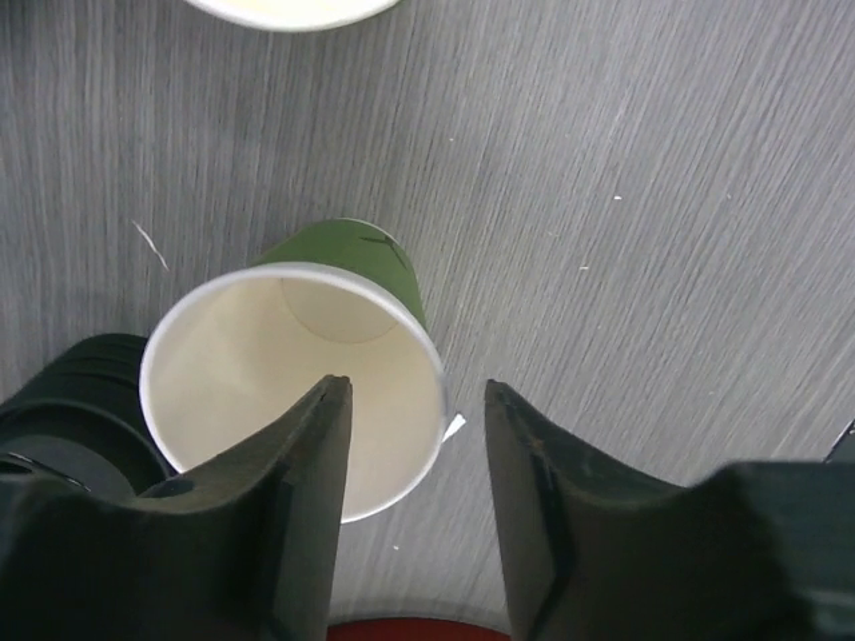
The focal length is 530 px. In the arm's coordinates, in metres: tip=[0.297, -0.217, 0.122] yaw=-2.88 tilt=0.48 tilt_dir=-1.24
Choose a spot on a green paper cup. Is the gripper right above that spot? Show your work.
Green paper cup: at (327, 303)
Where the gripper would land: (426, 280)
Error right in the image ~ -0.048 m
Error up in the image ~ -0.013 m
Image right, in the arm's axes = (cos(yaw), sin(yaw)) = (cos(-2.88), sin(-2.88)) = (-0.966, -0.259)
Image up, in the arm's axes = (-sin(yaw), cos(yaw)) = (0.259, -0.966)
Move = error right * image right + error up * image up = -0.048 * (-0.966, -0.259) + (-0.013) * (0.259, -0.966) = (0.043, 0.025) m
New position = tip + move = (0.297, -0.217) + (0.043, 0.025) = (0.340, -0.192) m
Distance to move = sqrt(0.043**2 + 0.025**2) = 0.050 m
Lined up (within 0.02 m)? 0.050 >= 0.02, so no
